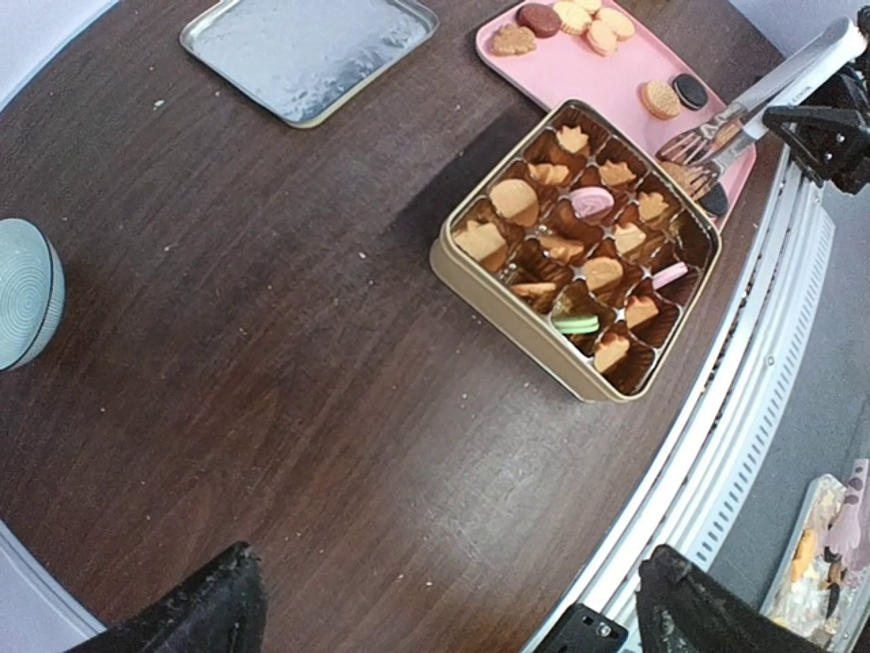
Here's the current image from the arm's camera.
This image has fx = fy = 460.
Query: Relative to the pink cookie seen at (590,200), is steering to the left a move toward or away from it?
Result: Away from.
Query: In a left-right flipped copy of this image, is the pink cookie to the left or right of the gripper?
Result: Left.
